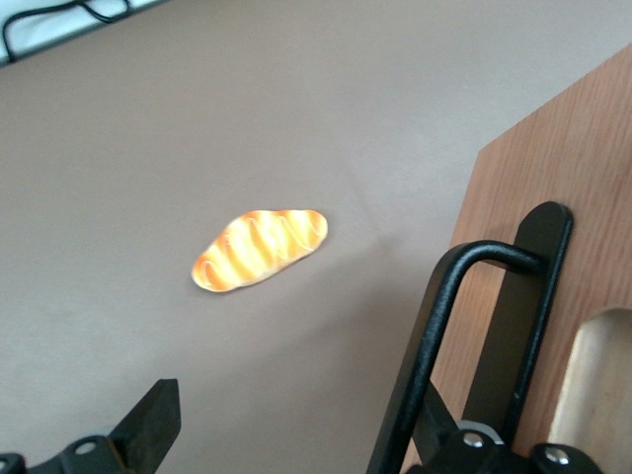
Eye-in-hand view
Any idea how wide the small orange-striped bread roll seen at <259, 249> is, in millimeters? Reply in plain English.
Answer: The small orange-striped bread roll seen at <259, 249> is roughly 64 millimeters across.
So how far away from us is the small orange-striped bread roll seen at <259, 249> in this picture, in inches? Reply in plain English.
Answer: The distance from the camera to the small orange-striped bread roll seen at <259, 249> is 14.0 inches.
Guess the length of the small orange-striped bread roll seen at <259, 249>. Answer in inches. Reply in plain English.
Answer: The true length of the small orange-striped bread roll seen at <259, 249>, not its pixel size, is 5.2 inches.
